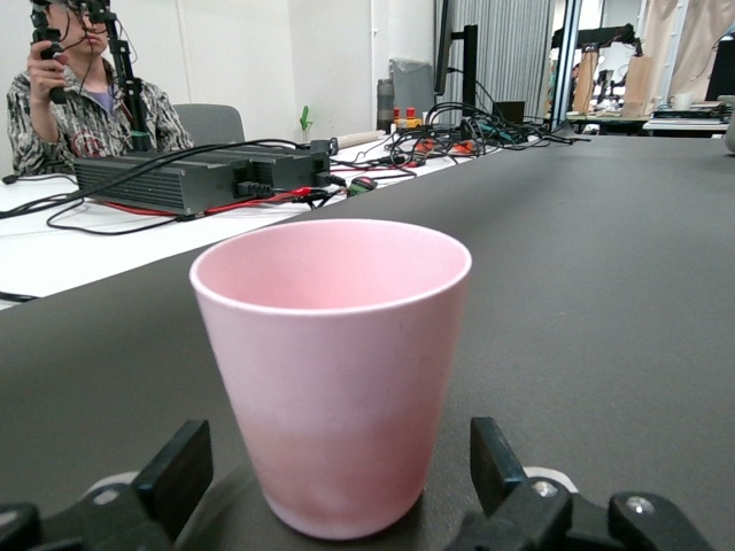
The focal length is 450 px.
[request] the pink cup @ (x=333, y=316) less than 2 inches from the end effector fingertips
[reply] No.
